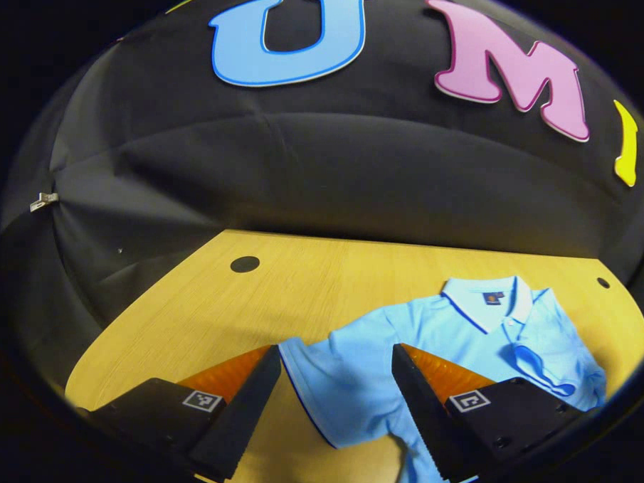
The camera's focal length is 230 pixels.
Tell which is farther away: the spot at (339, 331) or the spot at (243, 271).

spot at (243, 271)

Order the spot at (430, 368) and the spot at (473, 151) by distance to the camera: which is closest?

spot at (430, 368)

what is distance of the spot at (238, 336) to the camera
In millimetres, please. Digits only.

248

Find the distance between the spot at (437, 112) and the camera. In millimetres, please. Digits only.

242

